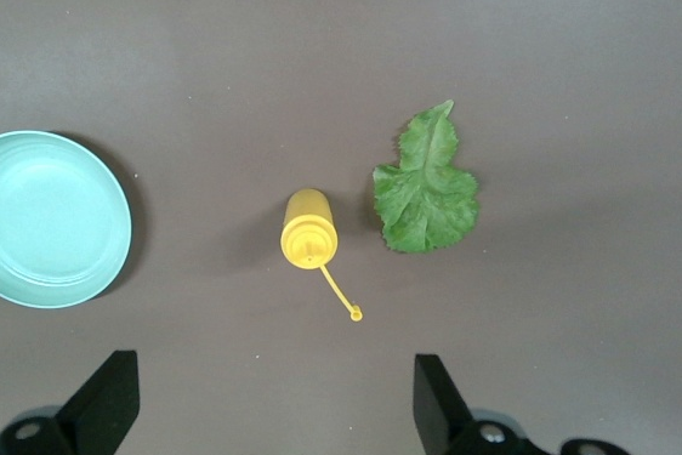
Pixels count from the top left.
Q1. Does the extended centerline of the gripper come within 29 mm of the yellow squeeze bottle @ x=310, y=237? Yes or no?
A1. yes

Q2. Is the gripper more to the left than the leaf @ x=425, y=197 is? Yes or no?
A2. yes

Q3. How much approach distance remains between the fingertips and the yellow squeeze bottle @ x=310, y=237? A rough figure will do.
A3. 22 cm

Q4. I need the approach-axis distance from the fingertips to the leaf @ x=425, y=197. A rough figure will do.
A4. 36 cm

